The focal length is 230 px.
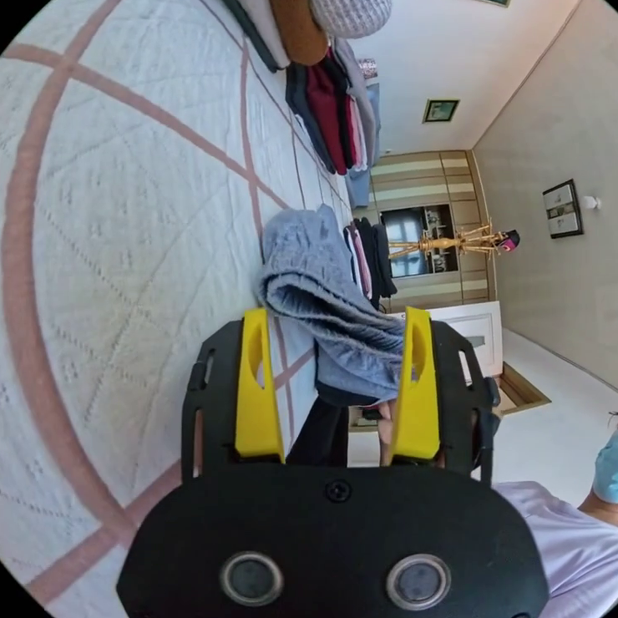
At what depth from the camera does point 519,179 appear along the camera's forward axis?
238.2 centimetres

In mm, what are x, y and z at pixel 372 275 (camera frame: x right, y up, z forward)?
(308, 167, 1115)

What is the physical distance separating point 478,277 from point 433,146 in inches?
119.92

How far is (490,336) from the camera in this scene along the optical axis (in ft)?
8.734

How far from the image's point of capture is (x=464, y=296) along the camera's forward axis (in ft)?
14.452

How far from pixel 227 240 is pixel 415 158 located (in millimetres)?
5707

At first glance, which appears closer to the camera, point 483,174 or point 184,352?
point 184,352

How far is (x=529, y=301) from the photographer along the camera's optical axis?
2.662 meters

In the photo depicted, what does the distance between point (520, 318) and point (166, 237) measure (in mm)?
4656

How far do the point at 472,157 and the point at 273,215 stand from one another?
5.848 meters

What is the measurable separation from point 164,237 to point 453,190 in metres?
5.663

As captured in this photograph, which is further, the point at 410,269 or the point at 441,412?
the point at 410,269

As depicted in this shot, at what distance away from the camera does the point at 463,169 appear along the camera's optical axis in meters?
3.918

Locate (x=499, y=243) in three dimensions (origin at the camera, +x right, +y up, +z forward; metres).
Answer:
(2.013, 0.711, 1.912)

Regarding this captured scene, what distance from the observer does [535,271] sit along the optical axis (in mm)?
2447

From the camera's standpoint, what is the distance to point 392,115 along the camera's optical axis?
298.6 centimetres

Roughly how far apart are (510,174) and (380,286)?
394.3cm

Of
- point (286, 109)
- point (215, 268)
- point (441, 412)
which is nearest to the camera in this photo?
point (441, 412)

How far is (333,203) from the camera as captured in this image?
864 mm

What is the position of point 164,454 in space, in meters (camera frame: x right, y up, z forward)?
(-0.083, -0.081, 0.103)

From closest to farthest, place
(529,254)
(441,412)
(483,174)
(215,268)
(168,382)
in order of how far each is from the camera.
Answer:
(441,412), (168,382), (215,268), (529,254), (483,174)

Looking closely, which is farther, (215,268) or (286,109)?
(286,109)

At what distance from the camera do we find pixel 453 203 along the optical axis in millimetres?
4124
